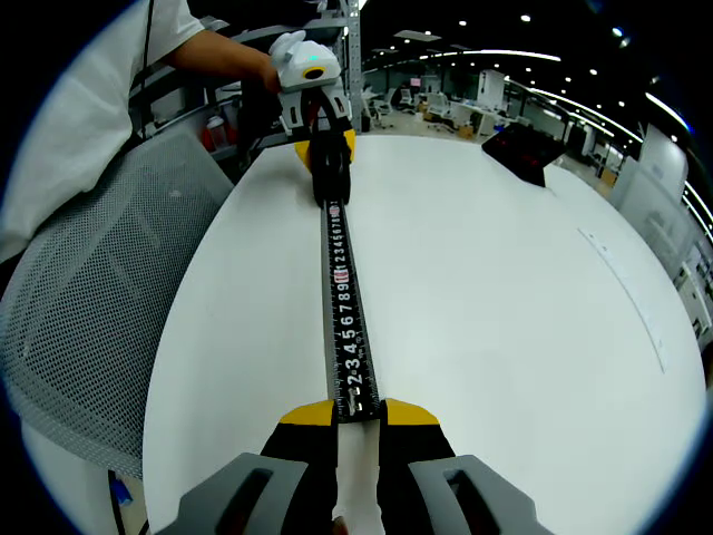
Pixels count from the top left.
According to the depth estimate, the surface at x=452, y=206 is 27.5 centimetres from the camera.
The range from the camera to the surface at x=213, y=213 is 31.0 centimetres.
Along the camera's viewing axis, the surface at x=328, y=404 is 9.8 centimetres out.
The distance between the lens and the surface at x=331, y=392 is 12.7 centimetres.
